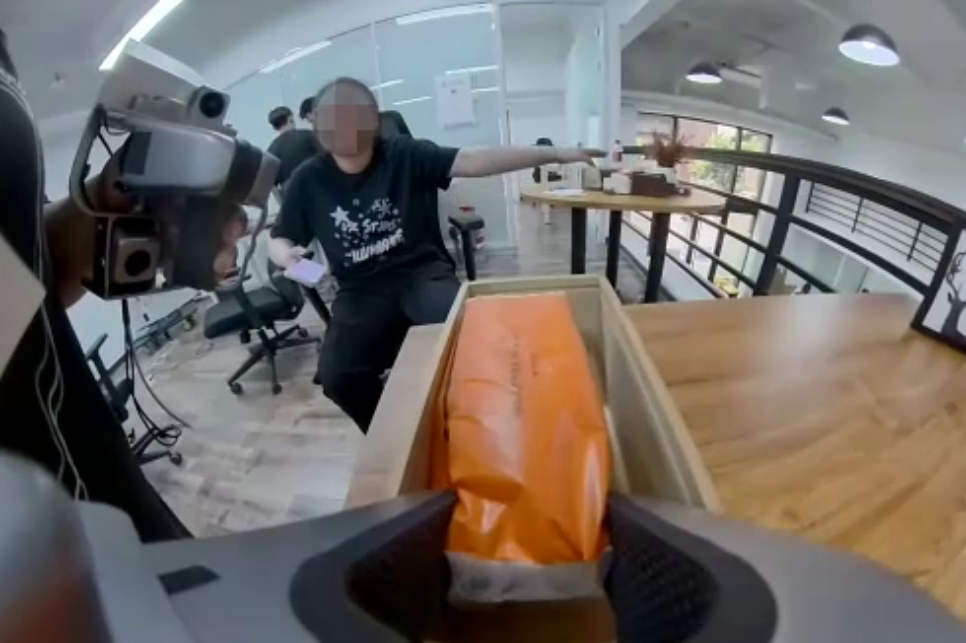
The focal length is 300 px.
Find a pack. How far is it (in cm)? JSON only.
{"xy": [519, 415], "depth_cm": 10.9}
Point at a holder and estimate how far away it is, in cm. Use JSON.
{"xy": [651, 395], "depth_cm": 13.7}
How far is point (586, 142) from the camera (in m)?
2.610
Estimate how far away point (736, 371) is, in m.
0.254
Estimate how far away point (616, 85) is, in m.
2.166
